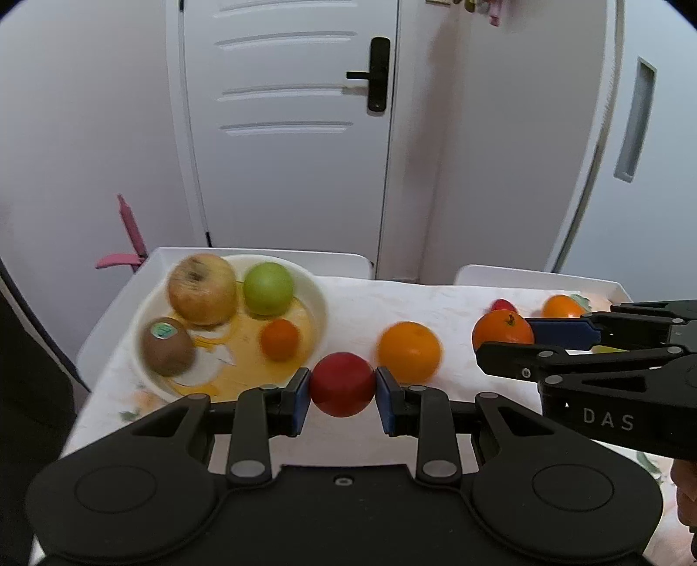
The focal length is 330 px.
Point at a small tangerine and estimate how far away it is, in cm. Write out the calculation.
Location: (279, 339)
Endpoints: (279, 318), (279, 362)
Size in the image = 362 - 318 = 44 px
Actual size: about 3.8 cm
Depth = focal length * actual size / size in the image = 330 * 3.8 / 44 = 28.5 cm
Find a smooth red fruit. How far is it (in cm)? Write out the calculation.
Location: (343, 384)
Endpoints: (342, 352), (342, 417)
Size in the image = 417 - 352 = 65 px
Actual size: about 2.9 cm
Depth = focal length * actual size / size in the image = 330 * 2.9 / 65 = 14.7 cm
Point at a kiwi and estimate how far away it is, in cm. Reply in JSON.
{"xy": [167, 347], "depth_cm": 24.4}
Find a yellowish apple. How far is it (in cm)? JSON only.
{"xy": [202, 289], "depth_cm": 27.3}
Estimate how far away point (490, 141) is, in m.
0.620
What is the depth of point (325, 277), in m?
0.374
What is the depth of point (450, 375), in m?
0.284
